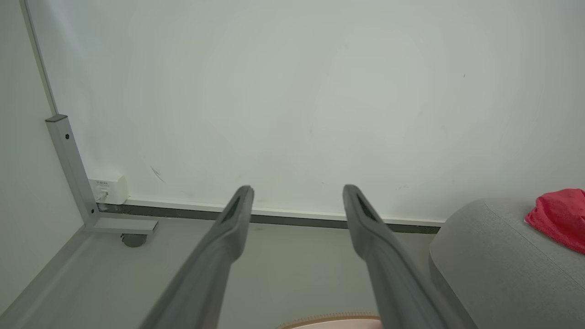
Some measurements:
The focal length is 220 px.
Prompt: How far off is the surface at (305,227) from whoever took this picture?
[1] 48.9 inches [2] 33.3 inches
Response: [2]

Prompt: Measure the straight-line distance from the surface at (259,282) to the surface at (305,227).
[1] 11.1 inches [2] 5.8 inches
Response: [1]

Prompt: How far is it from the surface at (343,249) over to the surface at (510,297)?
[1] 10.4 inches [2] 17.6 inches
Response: [2]

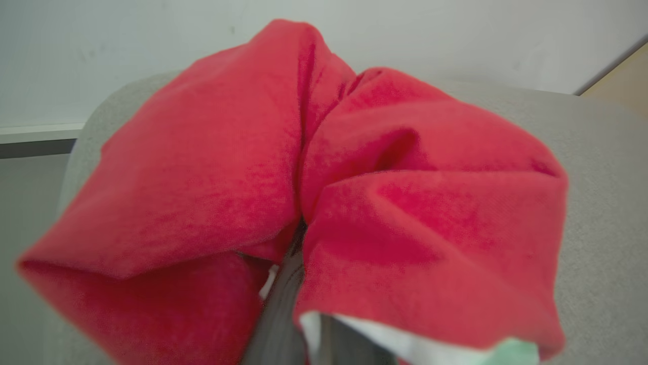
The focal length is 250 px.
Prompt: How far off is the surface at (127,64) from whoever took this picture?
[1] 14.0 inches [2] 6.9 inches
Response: [1]

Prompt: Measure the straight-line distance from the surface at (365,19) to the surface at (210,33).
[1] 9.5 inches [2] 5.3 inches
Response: [1]

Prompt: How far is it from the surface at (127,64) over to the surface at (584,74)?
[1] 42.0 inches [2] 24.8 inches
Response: [1]

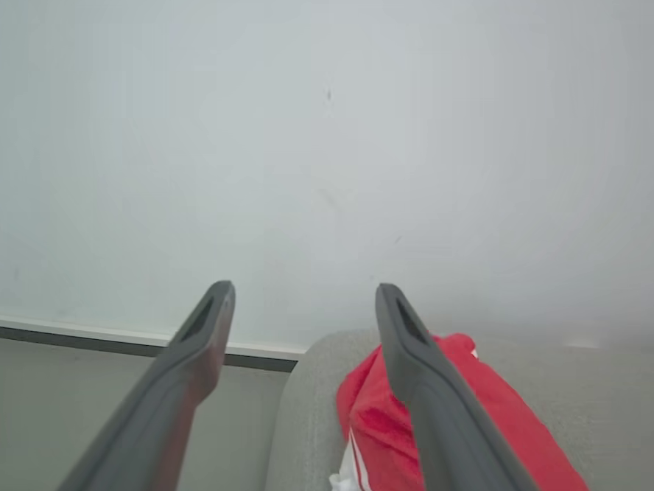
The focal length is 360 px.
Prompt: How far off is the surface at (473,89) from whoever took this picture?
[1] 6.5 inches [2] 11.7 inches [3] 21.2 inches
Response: [3]

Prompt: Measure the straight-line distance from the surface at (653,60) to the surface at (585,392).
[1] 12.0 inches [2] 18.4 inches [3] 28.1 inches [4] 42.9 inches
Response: [2]

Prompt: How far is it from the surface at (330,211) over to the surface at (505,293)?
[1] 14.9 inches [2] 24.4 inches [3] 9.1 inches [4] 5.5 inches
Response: [1]

